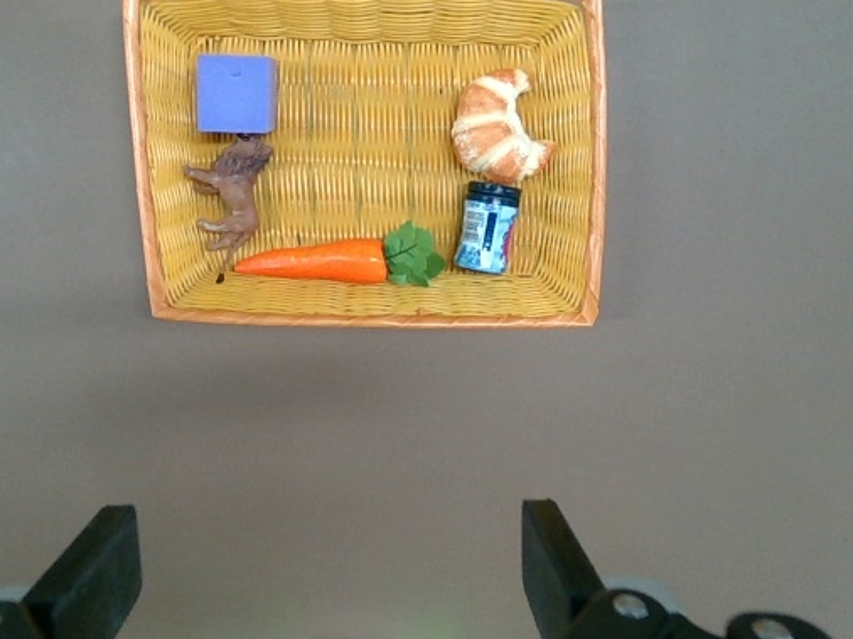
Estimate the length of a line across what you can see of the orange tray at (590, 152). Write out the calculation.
Actual span ≈ 39.4 cm
Opposite edges: (134, 154), (604, 154)
Apparent span = 604 - 134 = 470 px
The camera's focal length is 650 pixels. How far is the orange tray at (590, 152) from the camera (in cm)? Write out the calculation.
Distance = focal length · actual span / apparent span = 650 · 39.4 / 470 = 54.5 cm
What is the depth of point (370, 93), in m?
0.595
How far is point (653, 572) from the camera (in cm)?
66.4
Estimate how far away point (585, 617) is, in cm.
10.3
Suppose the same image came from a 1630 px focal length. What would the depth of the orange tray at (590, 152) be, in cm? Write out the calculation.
Distance = focal length · actual span / apparent span = 1630 · 39.4 / 470 = 136.6 cm
